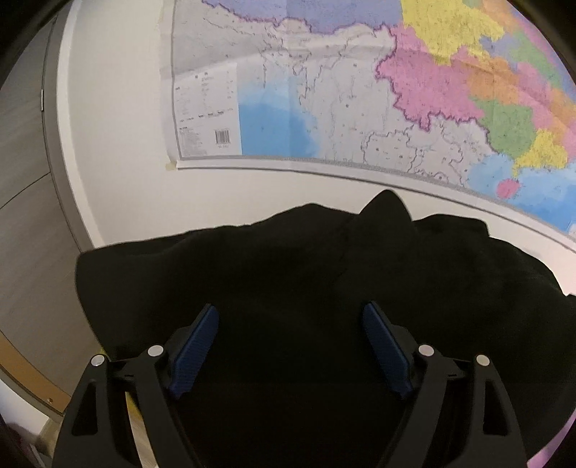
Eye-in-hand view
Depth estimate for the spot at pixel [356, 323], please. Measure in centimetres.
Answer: 11.6 cm
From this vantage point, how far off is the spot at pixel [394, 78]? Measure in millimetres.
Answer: 166 mm
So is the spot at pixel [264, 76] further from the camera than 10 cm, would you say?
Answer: Yes
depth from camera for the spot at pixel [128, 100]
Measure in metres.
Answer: 0.302 m
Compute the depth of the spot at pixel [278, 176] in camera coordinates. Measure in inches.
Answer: 11.6 in
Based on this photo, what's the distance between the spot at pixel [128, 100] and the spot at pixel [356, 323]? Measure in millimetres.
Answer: 556 mm
